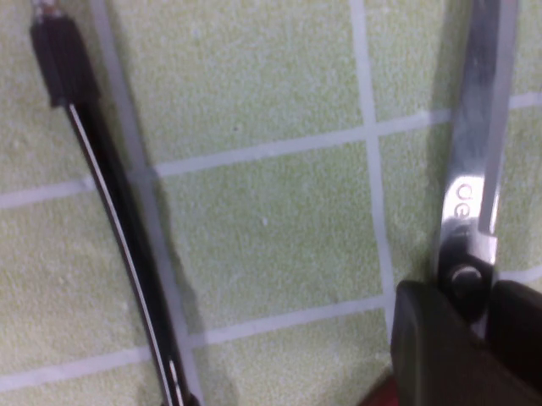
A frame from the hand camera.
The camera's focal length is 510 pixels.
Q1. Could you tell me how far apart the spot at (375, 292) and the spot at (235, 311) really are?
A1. Straight line: 33 mm.

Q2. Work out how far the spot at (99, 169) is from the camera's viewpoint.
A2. Close to 102 mm.

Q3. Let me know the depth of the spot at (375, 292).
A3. 121 mm.

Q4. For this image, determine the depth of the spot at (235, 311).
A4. The spot at (235, 311) sits about 119 mm away.

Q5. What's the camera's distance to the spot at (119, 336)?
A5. About 117 mm from the camera.

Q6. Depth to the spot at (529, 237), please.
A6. 120 mm, roughly.

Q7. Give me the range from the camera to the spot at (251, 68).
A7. Its depth is about 103 mm.

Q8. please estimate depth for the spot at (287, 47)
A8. I'd estimate 103 mm.

